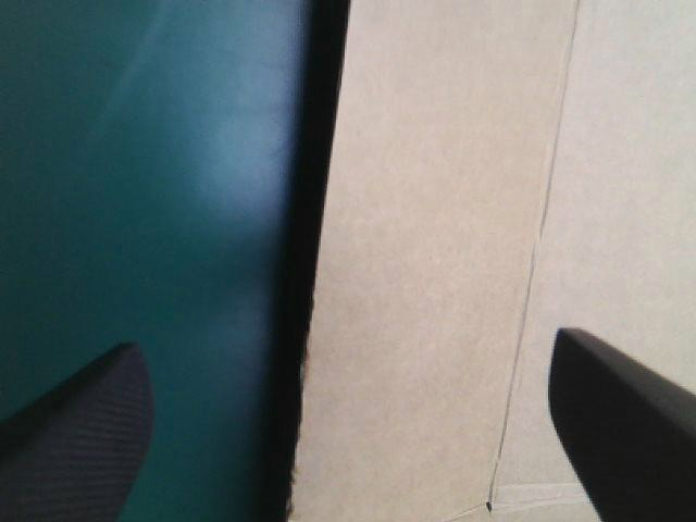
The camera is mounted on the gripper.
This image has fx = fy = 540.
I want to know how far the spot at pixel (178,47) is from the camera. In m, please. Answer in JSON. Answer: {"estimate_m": 0.177}
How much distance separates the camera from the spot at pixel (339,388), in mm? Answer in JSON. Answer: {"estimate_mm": 204}
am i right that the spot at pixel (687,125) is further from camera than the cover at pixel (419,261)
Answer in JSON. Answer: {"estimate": true}
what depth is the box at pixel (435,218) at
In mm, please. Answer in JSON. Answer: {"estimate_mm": 208}
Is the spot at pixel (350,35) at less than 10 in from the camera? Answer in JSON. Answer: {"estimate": true}
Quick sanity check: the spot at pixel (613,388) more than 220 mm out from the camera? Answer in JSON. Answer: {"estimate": false}
